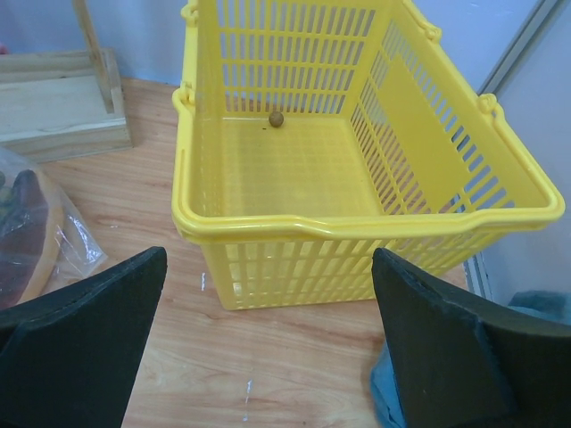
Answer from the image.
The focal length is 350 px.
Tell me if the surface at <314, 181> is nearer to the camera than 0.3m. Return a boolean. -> False
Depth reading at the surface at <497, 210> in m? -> 0.269m.
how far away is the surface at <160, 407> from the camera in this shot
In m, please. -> 0.370m.
